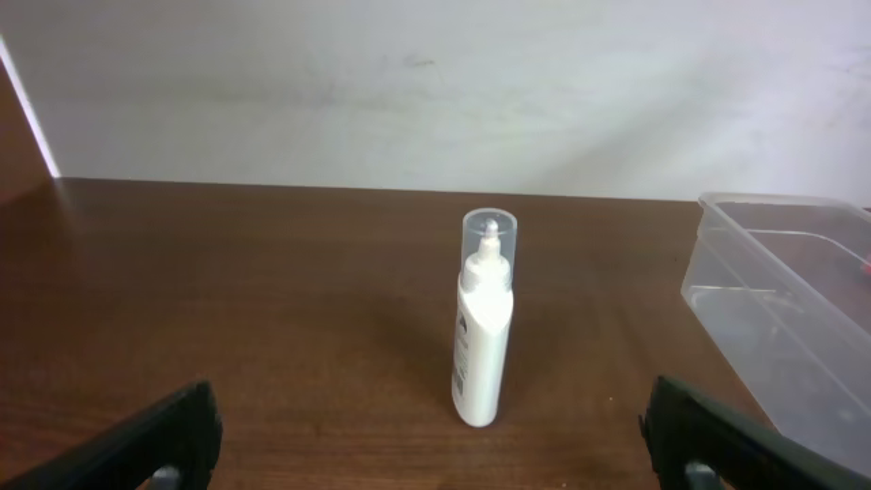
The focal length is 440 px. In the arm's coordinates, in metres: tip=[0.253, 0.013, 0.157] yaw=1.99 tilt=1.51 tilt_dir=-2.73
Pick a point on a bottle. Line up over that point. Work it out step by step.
Bottle: at (485, 320)
Spot straight below the gripper: below the picture
Error right in the picture: about 0.030 m
Error up in the picture: about 0.124 m
Picture right, in the arm's axes = (cos(yaw), sin(yaw)) = (cos(1.99), sin(1.99)) = (-0.407, 0.913)
Picture up, in the arm's axes = (-sin(yaw), cos(yaw)) = (-0.913, -0.407)
Move = error right * picture right + error up * picture up = 0.030 * (-0.407, 0.913) + 0.124 * (-0.913, -0.407) = (-0.125, -0.023) m
New position = tip + move = (0.253, 0.013) + (-0.125, -0.023) = (0.128, -0.010) m
Length of the move = sqrt((-0.125)^2 + (-0.023)^2) = 0.127 m
Lined up before moving (within 0.02 m)? 0.127 >= 0.02, so no
